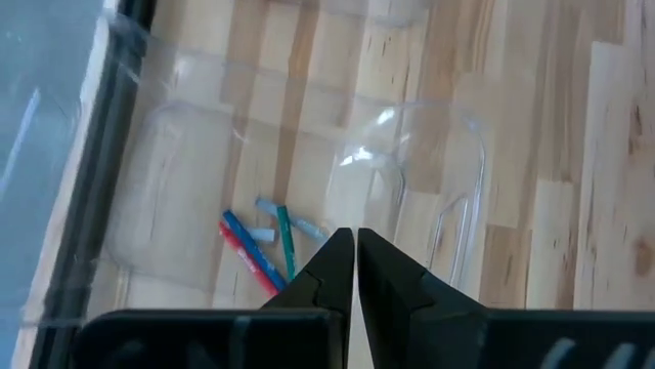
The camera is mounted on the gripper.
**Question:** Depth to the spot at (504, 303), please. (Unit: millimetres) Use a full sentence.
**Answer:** The spot at (504, 303) sits 287 mm from the camera.

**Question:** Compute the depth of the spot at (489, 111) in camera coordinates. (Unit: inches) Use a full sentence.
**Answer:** Looking through the camera, the spot at (489, 111) is about 11.9 in away.

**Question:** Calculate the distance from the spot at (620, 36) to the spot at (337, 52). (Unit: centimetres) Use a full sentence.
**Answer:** Going straight from the spot at (620, 36) to the spot at (337, 52) covers 28.1 cm.

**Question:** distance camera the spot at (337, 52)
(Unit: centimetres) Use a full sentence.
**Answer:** The spot at (337, 52) has a depth from the camera of 29.6 cm.

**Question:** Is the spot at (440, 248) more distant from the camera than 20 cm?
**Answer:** Yes

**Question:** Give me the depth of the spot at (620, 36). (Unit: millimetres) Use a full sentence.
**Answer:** The depth of the spot at (620, 36) is 322 mm.

